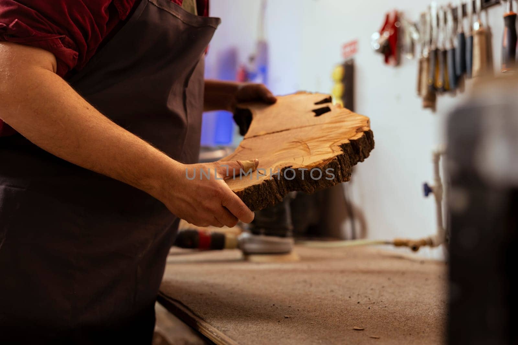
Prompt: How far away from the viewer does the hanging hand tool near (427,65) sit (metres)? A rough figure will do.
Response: about 1.57 m

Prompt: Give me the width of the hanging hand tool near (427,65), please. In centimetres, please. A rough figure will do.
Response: about 3 cm

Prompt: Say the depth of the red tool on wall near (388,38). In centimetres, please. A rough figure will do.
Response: about 170 cm

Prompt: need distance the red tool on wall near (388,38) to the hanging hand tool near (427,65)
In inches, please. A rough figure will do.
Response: about 7 in

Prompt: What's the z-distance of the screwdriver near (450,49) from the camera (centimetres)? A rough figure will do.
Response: about 146 cm

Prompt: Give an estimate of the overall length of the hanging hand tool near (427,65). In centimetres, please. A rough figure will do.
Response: about 26 cm

